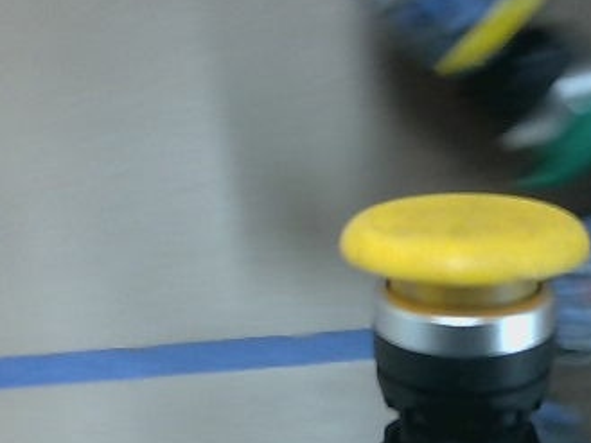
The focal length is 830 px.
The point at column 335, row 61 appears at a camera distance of 238 mm.
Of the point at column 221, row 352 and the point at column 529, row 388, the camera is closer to the point at column 529, row 388.
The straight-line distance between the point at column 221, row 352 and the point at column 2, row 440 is 74 mm.
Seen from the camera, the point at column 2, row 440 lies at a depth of 268 mm.
